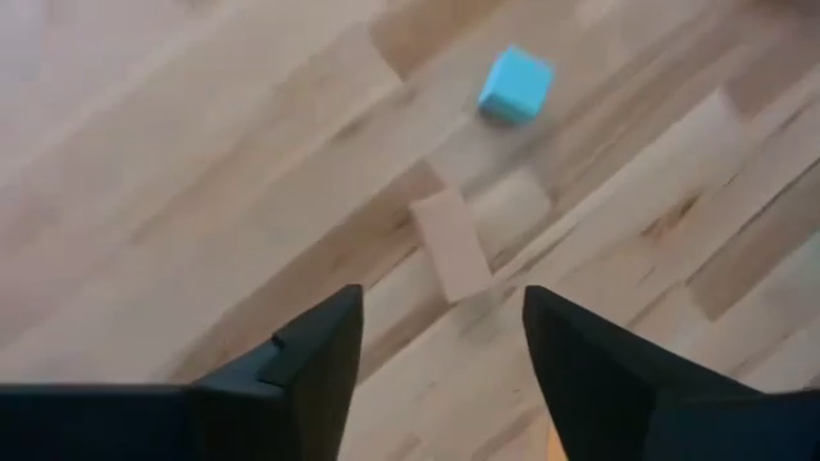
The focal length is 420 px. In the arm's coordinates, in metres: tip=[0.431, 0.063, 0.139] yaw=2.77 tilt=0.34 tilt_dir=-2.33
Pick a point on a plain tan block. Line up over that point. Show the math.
Plain tan block: pixel (440, 211)
Where the gripper would land: (398, 255)
Gap right in the picture ~ 0.021 m
Gap up in the picture ~ 0.028 m
Picture right, in the arm's axes = (cos(yaw), sin(yaw)) = (cos(2.77), sin(2.77)) = (-0.932, 0.363)
Picture up, in the arm's axes = (-sin(yaw), cos(yaw)) = (-0.363, -0.932)
Move = gap right * picture right + gap up * picture up = 0.021 * (-0.932, 0.363) + 0.028 * (-0.363, -0.932) = (-0.030, -0.018) m
Goal = tip + move = (0.431, 0.063) + (-0.030, -0.018) = (0.401, 0.045) m
Distance to move = sqrt((-0.030)**2 + (-0.018)**2) = 0.035 m
Lined up to begin with (within 0.02 m)? 0.035 >= 0.02, so no
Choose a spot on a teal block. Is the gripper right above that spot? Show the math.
Teal block: pixel (522, 76)
Where the gripper would land: (398, 255)
Gap right in the picture ~ 0.069 m
Gap up in the picture ~ 0.105 m
Picture right, in the arm's axes = (cos(yaw), sin(yaw)) = (cos(2.77), sin(2.77)) = (-0.932, 0.363)
Picture up, in the arm's axes = (-sin(yaw), cos(yaw)) = (-0.363, -0.932)
Move = gap right * picture right + gap up * picture up = 0.069 * (-0.932, 0.363) + 0.105 * (-0.363, -0.932) = (-0.102, -0.073) m
Goal = tip + move = (0.431, 0.063) + (-0.102, -0.073) = (0.329, -0.010) m
Distance to move = sqrt((-0.102)**2 + (-0.073)**2) = 0.125 m
Lined up (within 0.02 m)? 0.125 >= 0.02, so no
